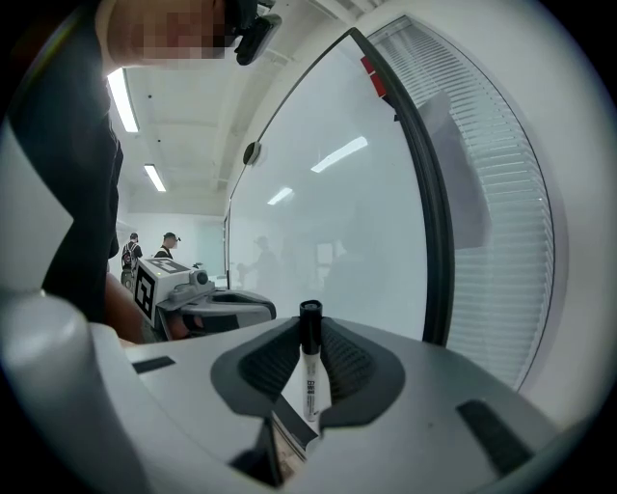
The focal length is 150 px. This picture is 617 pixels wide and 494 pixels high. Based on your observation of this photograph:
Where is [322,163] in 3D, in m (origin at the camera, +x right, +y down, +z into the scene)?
(0.018, -0.131, 0.211)

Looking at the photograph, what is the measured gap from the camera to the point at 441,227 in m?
0.090

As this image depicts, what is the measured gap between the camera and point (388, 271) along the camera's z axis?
0.132 meters

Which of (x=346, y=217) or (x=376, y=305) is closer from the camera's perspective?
(x=376, y=305)

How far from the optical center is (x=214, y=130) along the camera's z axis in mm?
1957

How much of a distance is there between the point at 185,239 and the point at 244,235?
429.1 centimetres

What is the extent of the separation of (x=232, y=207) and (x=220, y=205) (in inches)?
155.22

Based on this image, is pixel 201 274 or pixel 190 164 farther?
pixel 190 164

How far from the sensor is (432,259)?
9.6 cm

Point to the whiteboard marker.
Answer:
(310, 381)

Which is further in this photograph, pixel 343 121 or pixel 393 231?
pixel 343 121

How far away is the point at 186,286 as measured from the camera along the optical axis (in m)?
0.154

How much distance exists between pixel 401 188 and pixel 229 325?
0.702ft

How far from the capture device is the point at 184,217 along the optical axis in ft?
11.167

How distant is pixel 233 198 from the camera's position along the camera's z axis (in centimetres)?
92.3

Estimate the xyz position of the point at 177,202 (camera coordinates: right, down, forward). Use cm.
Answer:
(-388.6, -129.8, 328.2)

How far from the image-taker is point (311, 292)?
235 millimetres

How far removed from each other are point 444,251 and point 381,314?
0.088 metres
